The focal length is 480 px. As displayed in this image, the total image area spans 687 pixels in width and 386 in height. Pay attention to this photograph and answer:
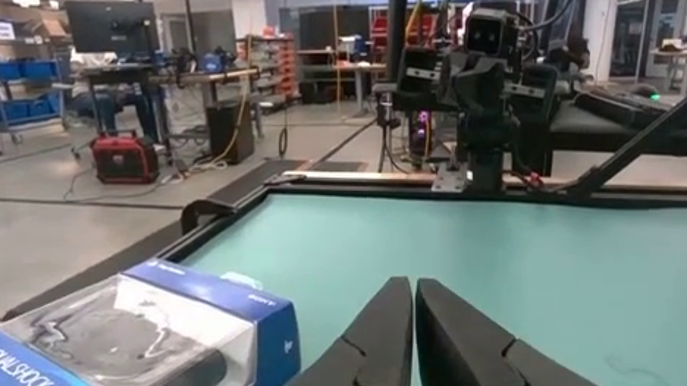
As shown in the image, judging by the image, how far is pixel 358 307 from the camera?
1.576 feet

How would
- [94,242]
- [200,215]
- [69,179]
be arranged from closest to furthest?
[200,215] → [94,242] → [69,179]

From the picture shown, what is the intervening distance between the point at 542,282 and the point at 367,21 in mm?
5365

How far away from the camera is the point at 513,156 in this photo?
746mm

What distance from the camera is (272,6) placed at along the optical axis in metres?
5.626

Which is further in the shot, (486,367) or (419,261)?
(419,261)

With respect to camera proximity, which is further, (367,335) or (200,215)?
(200,215)

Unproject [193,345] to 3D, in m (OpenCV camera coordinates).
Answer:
(-0.108, 0.110, 0.342)

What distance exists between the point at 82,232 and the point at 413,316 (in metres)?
3.425

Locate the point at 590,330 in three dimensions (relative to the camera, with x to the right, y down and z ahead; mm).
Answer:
(221, 123, 405)

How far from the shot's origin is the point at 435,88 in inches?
24.56

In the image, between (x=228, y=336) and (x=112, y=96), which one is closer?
(x=228, y=336)

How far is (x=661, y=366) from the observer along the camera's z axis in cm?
35.2

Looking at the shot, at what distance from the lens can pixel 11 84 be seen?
532.9 centimetres

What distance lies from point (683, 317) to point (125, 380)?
18.25 inches

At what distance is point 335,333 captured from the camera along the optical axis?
17.28 inches

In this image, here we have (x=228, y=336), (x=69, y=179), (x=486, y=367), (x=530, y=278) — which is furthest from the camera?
(x=69, y=179)

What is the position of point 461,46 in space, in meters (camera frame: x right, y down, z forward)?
(0.149, -0.184, 0.596)

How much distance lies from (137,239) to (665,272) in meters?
2.850

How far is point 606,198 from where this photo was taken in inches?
26.93

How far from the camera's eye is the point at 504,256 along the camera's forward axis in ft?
1.845

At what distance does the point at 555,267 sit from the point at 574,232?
0.109 meters

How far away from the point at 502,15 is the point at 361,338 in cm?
58.4
